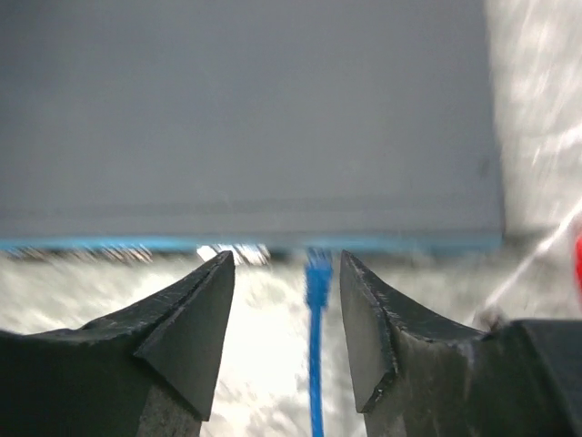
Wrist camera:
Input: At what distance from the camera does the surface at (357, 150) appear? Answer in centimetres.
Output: 17.5 cm
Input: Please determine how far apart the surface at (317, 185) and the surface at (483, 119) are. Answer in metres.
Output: 0.083 m
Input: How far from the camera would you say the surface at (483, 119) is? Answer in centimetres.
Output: 16.5 cm
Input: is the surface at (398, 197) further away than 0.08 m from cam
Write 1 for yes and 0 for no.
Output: 1
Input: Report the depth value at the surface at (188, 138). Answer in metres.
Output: 0.199 m
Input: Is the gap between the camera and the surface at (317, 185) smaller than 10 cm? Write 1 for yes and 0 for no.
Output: 0
